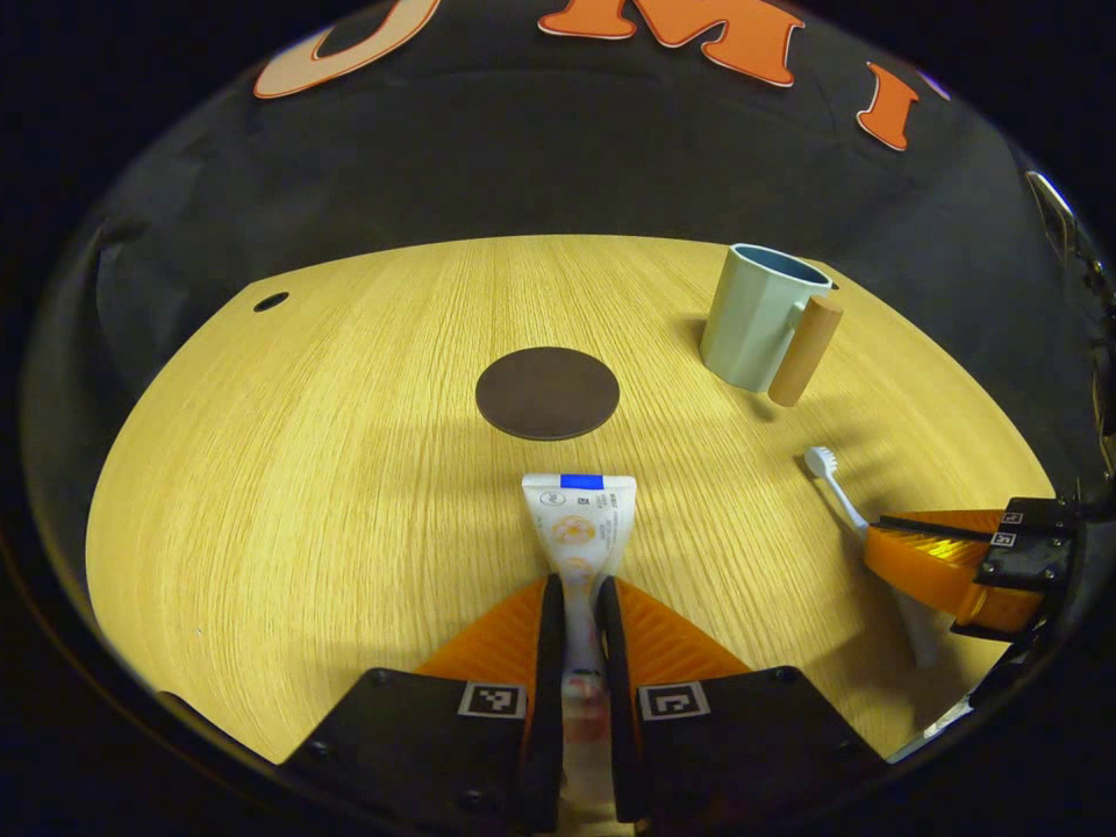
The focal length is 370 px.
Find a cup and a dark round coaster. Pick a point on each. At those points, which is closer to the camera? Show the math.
Cup: pixel (773, 315), depth ≈ 20.5 cm
Dark round coaster: pixel (546, 387), depth ≈ 24.4 cm
Compare the depths: 20.5 < 24.4
Closer: cup
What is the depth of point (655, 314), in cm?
33.2
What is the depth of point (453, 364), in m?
0.262
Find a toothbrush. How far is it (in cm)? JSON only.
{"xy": [820, 457], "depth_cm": 19.4}
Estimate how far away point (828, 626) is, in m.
0.135
